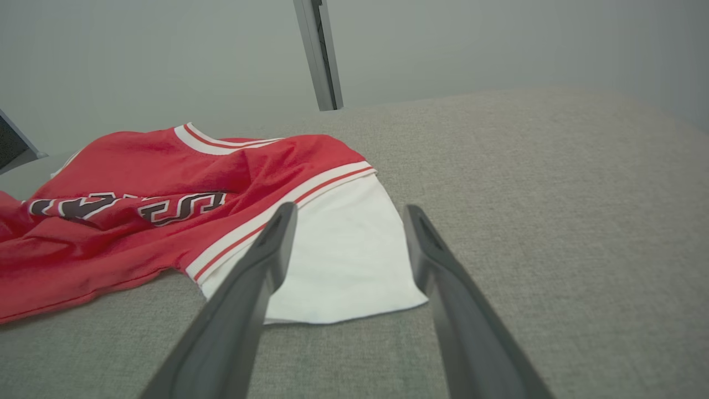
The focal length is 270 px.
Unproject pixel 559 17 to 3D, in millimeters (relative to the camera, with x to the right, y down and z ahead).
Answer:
(422, -365, 526)

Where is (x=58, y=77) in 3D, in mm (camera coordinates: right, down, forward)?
(-780, -317, 672)

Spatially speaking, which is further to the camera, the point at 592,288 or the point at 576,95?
the point at 576,95

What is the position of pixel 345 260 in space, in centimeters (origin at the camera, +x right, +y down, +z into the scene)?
(-0.5, 4.0, 17.1)

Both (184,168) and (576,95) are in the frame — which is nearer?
(184,168)

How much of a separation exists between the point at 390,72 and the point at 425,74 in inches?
3.24

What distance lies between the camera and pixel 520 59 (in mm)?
583

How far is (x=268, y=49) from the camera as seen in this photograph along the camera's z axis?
60.4 centimetres

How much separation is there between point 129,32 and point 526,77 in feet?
3.00

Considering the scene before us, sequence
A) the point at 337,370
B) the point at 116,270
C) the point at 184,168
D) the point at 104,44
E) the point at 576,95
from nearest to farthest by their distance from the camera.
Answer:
the point at 337,370 < the point at 116,270 < the point at 184,168 < the point at 576,95 < the point at 104,44

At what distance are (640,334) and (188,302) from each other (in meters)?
0.25

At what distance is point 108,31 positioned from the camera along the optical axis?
1.955 feet

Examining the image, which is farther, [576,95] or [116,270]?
[576,95]

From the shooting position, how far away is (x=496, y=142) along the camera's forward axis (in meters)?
0.26

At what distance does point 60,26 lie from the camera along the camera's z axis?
0.59 m

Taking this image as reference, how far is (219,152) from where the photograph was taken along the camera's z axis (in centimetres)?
25.0

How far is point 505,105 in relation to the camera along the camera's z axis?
1.067 ft

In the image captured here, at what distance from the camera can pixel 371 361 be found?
0.14 m

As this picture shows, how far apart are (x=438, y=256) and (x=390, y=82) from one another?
637 mm

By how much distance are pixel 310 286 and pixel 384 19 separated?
0.60 metres

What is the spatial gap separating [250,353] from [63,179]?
29.2 centimetres

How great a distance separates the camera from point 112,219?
199mm

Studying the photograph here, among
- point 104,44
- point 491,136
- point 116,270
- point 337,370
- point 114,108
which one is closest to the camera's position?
point 337,370
